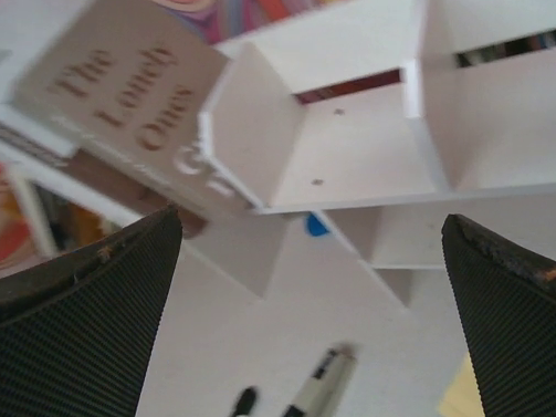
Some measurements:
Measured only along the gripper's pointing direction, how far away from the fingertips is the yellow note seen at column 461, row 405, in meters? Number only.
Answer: 0.024
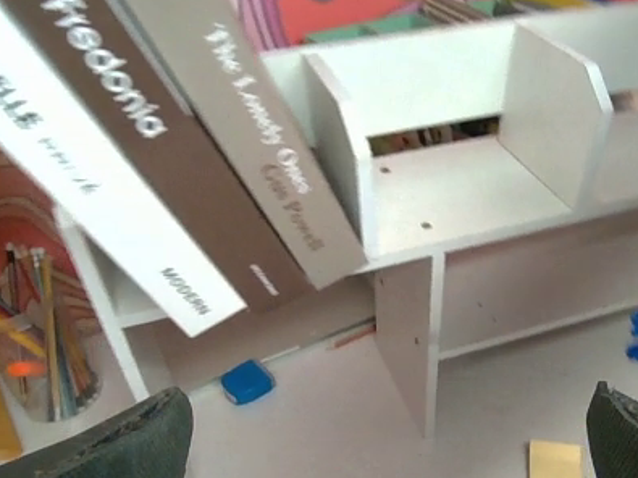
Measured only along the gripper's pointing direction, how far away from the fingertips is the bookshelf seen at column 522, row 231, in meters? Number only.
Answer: 0.311
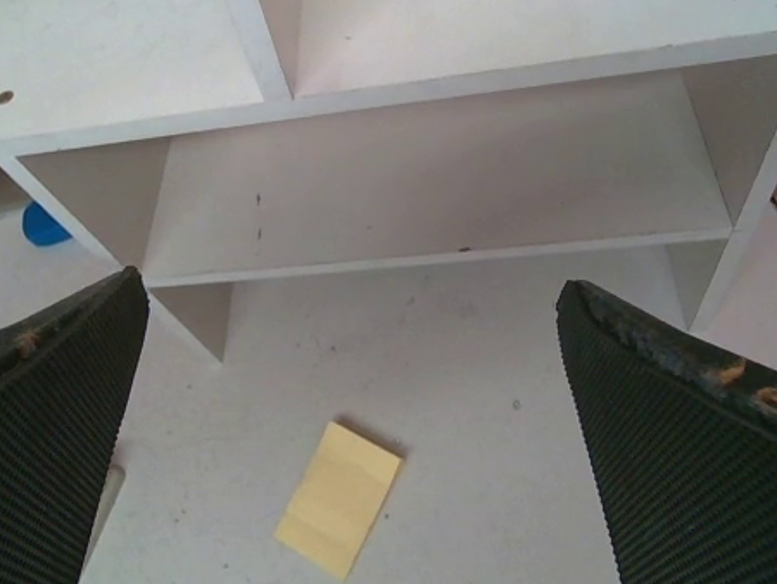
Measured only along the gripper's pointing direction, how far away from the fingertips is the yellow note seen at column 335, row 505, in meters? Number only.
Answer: 0.044
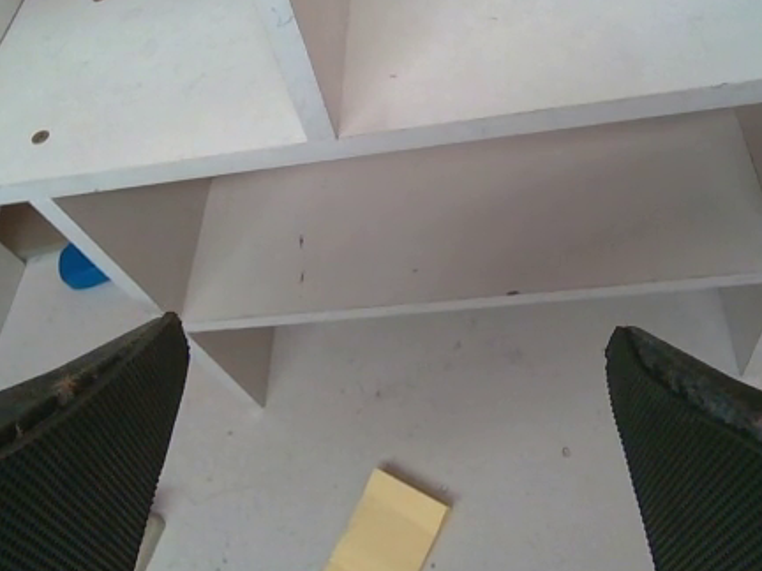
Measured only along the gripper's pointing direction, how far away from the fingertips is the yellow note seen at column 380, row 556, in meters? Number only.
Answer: 0.043
